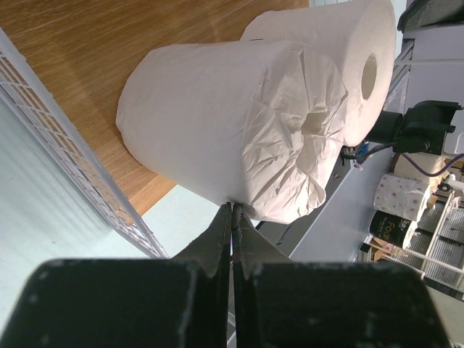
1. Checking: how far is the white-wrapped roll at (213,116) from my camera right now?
13.2 centimeters
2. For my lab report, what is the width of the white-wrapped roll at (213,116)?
8.6 centimeters
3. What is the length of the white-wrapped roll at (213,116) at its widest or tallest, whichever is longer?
14.2 centimeters
